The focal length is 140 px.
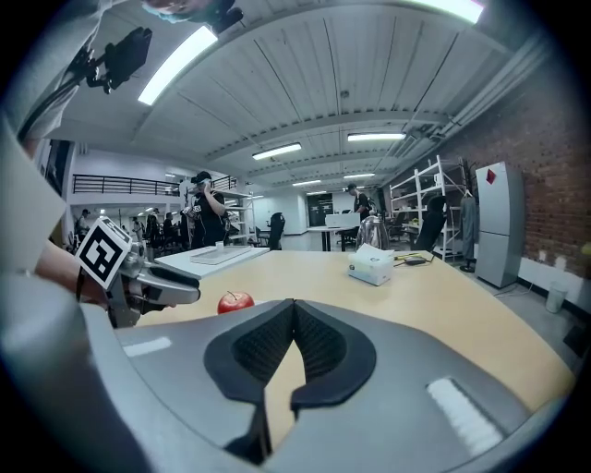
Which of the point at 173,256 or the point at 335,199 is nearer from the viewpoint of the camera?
the point at 173,256

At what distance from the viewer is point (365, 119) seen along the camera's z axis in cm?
195.0

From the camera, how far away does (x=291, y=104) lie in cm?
183.2

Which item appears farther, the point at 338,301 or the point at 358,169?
the point at 358,169

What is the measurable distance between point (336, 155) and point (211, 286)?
4.566 meters

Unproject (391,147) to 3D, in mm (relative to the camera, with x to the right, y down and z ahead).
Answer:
(2587, -2303, 3012)

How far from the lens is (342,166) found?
4.410 meters

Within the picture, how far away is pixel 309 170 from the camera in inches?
181.86

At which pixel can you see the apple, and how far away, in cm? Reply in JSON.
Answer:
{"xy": [235, 302], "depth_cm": 24.7}

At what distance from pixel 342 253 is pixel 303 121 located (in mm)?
2709

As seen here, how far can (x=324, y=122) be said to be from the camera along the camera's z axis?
7.154 feet

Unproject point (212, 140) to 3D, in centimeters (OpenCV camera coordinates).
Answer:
(-183.2, -201.8, 249.7)

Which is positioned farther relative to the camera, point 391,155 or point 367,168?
point 367,168

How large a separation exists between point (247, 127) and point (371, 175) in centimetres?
413.3

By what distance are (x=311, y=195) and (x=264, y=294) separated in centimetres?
495.9

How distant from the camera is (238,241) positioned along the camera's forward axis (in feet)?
14.927

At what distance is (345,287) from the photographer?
40.8 centimetres

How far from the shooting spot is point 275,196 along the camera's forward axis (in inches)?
201.50
